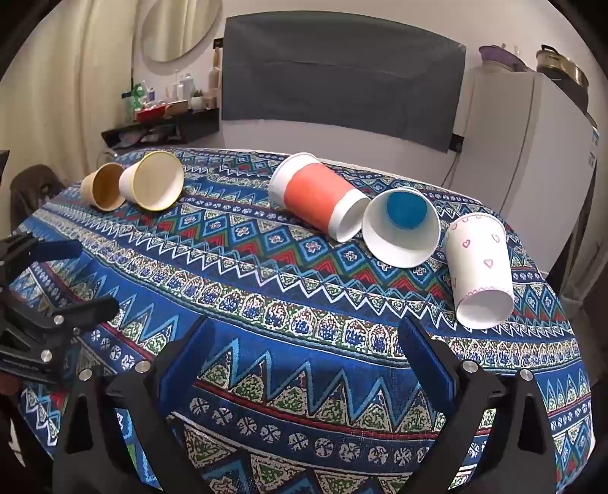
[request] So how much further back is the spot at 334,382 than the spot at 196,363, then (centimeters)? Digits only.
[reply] 3.9
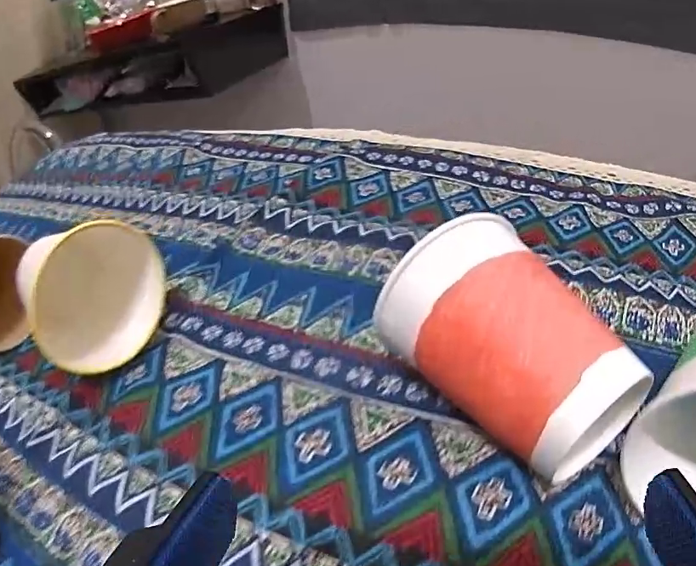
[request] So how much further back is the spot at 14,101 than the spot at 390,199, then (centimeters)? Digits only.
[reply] 68.8
